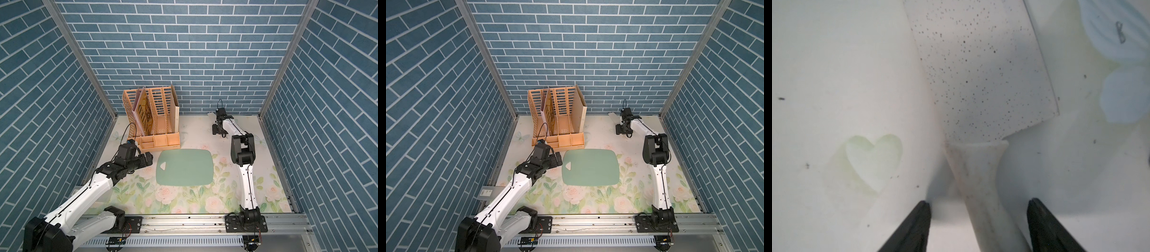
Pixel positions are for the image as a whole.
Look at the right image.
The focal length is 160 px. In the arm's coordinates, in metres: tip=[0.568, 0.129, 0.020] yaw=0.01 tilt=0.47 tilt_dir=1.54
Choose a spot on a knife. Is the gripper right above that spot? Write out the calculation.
Knife: pixel (978, 60)
Spot straight below the gripper: (972, 202)
Gap right in the picture ≈ 0.004 m
Gap up in the picture ≈ 0.081 m
Picture right, in the arm's axes = (cos(yaw), sin(yaw)) = (cos(0.01), sin(0.01)) = (1.000, 0.010)
Picture up, in the arm's axes = (-sin(yaw), cos(yaw)) = (-0.010, 1.000)
Move = gap right * picture right + gap up * picture up = 0.004 * (1.000, 0.010) + 0.081 * (-0.010, 1.000) = (0.003, 0.081) m
Goal = tip + move = (0.568, 0.129) + (0.003, 0.081) = (0.571, 0.210) m
Distance to move = sqrt(0.003^2 + 0.081^2) = 0.081 m
Lined up (within 0.02 m)? 0.081 >= 0.02, so no
